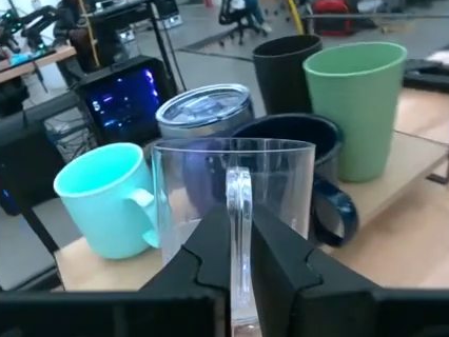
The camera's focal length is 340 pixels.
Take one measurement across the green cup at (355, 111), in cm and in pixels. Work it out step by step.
Real size ≈ 13.8 cm
Opposite edges: (355, 43), (355, 182)
Apparent size = 182 - 43 = 139 px
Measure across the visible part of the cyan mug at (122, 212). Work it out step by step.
Real size ≈ 11.3 cm
Opposite edges: (88, 152), (144, 250)
Apparent size = √((144 - 88)² + (250 - 152)²) = 113 px
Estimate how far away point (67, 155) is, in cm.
247.0
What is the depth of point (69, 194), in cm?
28.7
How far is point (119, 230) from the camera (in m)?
0.301
